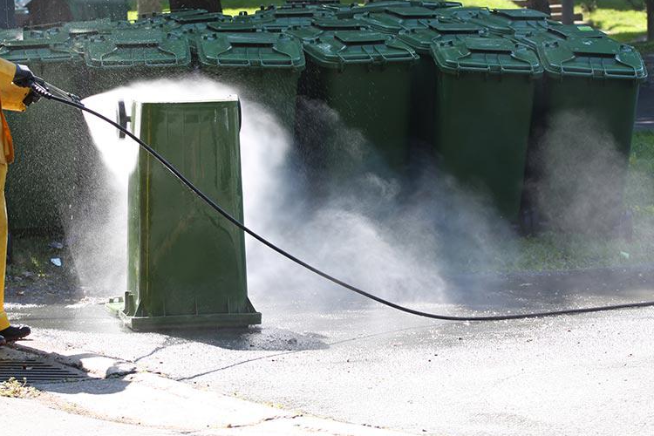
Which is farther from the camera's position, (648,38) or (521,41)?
(648,38)

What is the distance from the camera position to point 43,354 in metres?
10.8

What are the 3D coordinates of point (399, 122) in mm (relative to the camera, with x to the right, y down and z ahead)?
(556, -730, 17054)

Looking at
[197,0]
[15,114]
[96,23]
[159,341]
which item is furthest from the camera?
[197,0]

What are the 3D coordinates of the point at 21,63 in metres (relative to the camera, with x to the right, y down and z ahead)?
(-2.11, -1.07, 15.44)

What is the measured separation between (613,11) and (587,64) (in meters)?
38.4

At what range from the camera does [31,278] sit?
14.7 m

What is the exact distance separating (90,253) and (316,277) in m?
1.73

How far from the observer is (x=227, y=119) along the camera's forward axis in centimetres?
1190

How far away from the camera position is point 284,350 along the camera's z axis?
11.1 metres

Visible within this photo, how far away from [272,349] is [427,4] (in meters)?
10.4

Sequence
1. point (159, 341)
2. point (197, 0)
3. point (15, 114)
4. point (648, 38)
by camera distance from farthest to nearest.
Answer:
point (648, 38) → point (197, 0) → point (15, 114) → point (159, 341)

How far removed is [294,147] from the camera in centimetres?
1655

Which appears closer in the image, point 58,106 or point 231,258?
point 231,258

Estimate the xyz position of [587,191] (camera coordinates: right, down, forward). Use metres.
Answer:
(2.01, -0.20, 17.20)

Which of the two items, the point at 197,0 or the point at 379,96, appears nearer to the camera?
the point at 379,96

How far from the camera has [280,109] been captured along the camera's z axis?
53.3 ft

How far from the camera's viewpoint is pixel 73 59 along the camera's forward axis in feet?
51.7

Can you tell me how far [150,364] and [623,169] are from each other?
300 inches

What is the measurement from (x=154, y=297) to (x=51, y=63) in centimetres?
428

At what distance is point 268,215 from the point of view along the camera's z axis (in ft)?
52.8

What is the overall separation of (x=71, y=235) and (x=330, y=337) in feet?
14.9

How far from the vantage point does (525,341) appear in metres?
11.5
